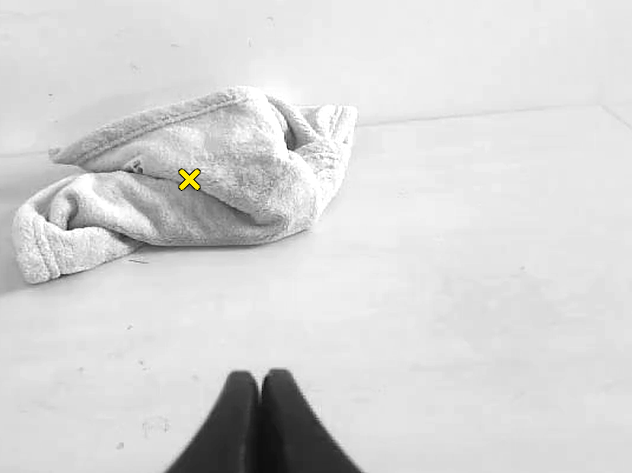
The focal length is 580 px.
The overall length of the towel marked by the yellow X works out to 11.6 in.
